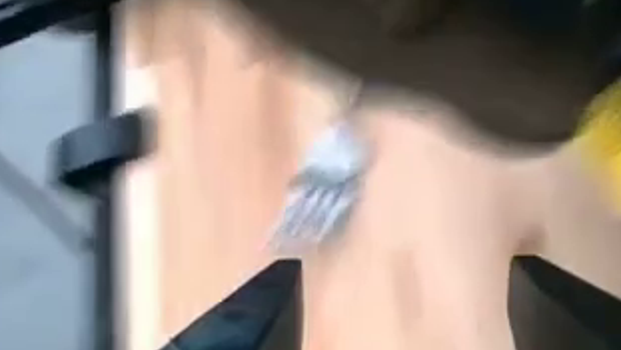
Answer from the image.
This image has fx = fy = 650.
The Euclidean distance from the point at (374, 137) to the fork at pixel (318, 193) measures 3 cm.
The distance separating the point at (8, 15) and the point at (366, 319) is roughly 27 cm.
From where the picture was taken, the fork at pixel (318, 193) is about 28 cm away.
